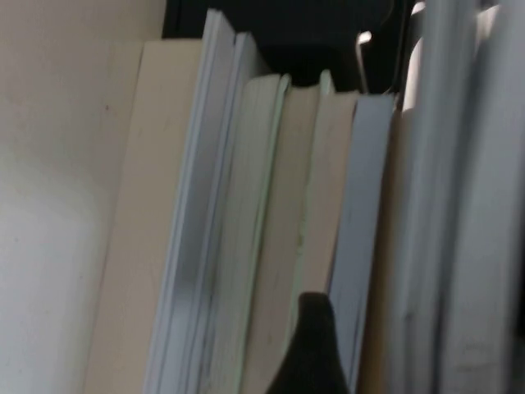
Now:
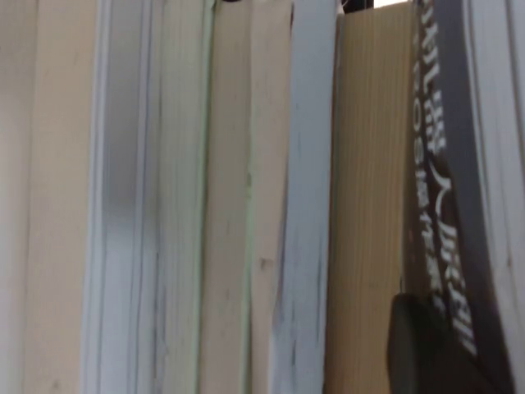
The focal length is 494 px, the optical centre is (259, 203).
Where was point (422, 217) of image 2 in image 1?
moved
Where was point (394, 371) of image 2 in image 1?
on the gripper
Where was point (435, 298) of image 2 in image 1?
on the gripper
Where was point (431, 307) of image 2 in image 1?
on the gripper
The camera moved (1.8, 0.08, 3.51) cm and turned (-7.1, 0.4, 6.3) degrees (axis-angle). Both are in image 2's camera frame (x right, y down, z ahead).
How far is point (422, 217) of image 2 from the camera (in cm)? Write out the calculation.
Match in image 1: it moved, so can't triangulate
Depth by eye ≈ 11.7 cm
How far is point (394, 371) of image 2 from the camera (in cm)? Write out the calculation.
Match in image 1: it moves with the camera, so can't triangulate
Depth by eye ≈ 10.6 cm
